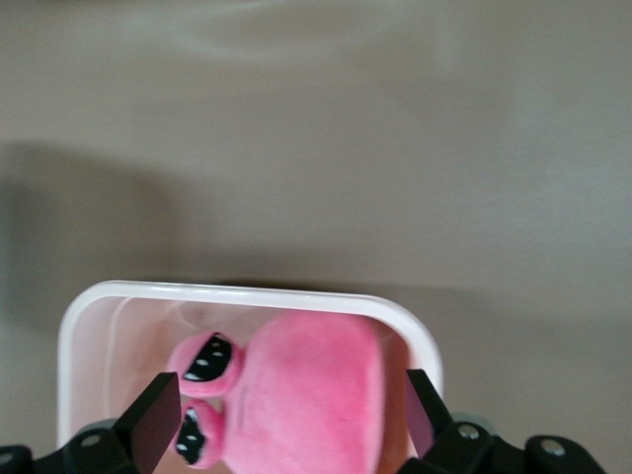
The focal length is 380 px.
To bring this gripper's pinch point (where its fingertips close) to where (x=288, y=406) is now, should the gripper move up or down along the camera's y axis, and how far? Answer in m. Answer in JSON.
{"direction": "down", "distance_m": 0.074}

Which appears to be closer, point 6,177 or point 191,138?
point 191,138

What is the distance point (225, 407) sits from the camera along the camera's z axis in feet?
1.094

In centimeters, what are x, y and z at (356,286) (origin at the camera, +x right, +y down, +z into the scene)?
(4.3, 5.4, 42.5)

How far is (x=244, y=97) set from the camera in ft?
1.468

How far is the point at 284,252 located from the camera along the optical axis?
1.448ft

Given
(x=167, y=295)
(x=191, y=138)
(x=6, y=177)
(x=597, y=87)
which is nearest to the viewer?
(x=167, y=295)

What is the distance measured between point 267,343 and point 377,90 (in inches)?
11.29

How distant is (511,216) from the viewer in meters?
0.389

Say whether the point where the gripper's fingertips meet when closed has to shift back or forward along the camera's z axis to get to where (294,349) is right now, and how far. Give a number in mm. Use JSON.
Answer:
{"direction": "forward", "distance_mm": 159}

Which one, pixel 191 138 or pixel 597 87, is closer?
pixel 597 87

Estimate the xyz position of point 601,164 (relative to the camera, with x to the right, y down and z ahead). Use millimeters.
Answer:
(277, -73, 370)

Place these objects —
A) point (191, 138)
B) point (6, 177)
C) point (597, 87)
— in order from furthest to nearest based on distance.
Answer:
point (6, 177) → point (191, 138) → point (597, 87)

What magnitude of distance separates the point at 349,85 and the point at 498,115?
0.523ft

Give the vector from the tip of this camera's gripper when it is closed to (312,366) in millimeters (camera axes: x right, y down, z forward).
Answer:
(6, 45, 148)

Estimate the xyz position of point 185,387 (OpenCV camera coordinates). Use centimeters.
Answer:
(-11.7, 13.1, 33.5)

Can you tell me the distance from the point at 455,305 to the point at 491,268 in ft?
0.175

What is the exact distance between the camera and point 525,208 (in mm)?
386

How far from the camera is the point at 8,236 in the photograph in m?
0.528

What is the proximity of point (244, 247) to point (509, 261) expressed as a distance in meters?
0.290

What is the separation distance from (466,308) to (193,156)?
0.359 m

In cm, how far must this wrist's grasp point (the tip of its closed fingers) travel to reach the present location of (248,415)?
17.9

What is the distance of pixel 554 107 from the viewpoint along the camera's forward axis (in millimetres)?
377

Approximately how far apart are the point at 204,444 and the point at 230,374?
0.059 m

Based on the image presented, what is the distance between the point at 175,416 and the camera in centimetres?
14.5

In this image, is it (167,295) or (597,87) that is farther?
(597,87)

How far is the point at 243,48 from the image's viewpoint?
44.7 centimetres
